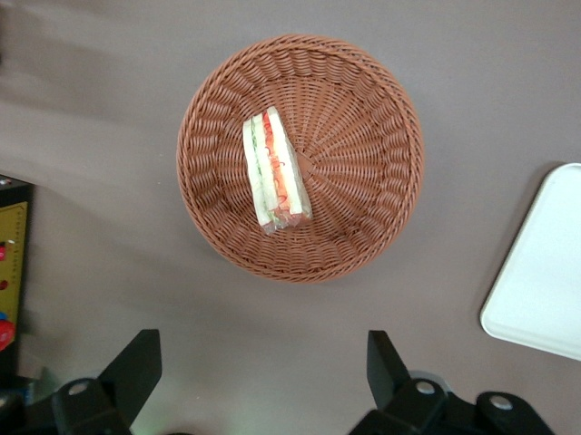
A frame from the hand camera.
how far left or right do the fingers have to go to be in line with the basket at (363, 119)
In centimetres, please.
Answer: right by 10.2 cm
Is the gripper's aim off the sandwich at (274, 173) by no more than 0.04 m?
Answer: no
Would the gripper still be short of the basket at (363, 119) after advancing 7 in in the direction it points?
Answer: yes
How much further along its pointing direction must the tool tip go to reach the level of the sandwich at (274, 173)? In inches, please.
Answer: 9.0 in
